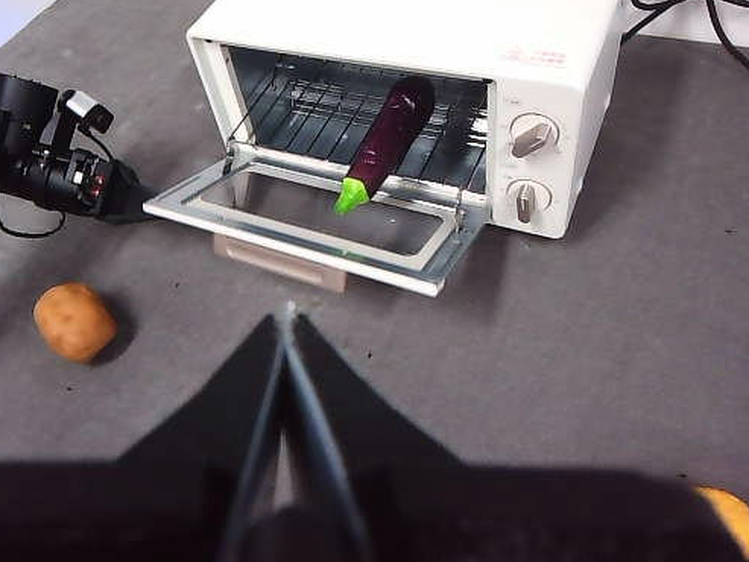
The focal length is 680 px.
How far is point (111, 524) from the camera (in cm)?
5.2
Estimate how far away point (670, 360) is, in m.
0.56
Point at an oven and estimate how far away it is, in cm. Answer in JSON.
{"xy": [458, 3], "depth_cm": 59.7}
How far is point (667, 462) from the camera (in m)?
0.51
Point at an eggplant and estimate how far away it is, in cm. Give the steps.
Position in the image: (389, 137)
Endpoints: (364, 135), (404, 157)
Apparent span = sqrt((404 - 364)^2 + (157 - 135)^2) = 46 px
True span ≈ 4.2 cm
Depth = focal length * true span / apparent span = 680 * 4.2 / 46 = 62.1 cm
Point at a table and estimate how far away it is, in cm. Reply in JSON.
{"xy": [611, 322], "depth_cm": 58.9}
